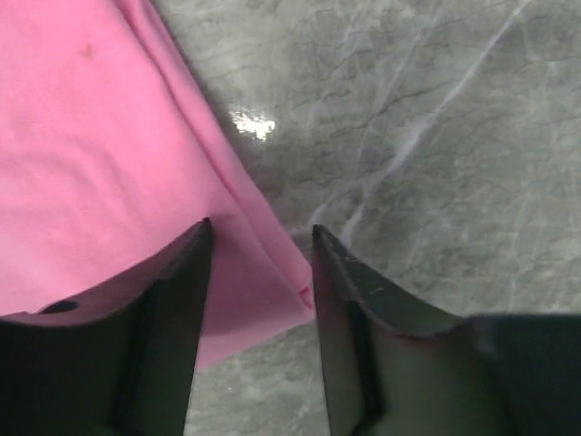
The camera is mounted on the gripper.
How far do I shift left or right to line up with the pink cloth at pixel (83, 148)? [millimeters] left: 72 millimetres
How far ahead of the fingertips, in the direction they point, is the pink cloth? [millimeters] 33 millimetres
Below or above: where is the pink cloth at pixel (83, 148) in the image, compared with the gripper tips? above
